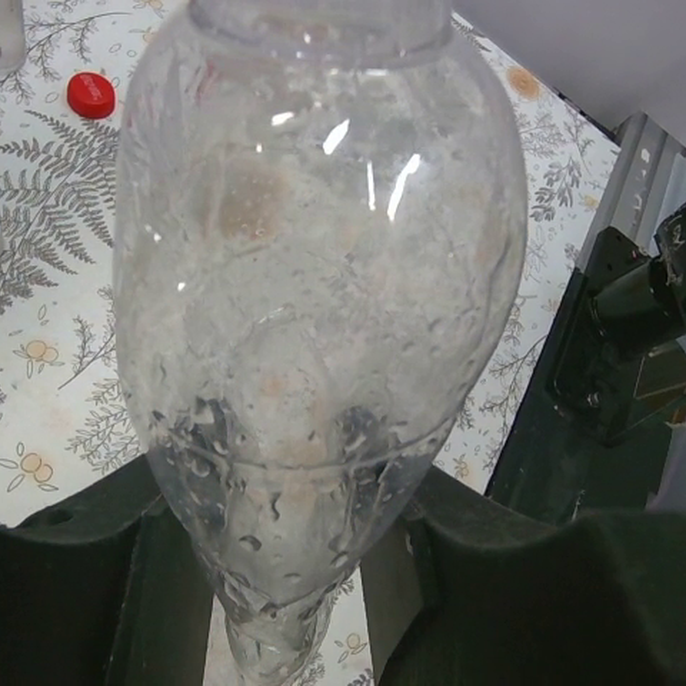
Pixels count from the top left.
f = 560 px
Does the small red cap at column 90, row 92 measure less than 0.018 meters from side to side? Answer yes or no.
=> No
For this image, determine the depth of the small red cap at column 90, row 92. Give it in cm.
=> 35.7
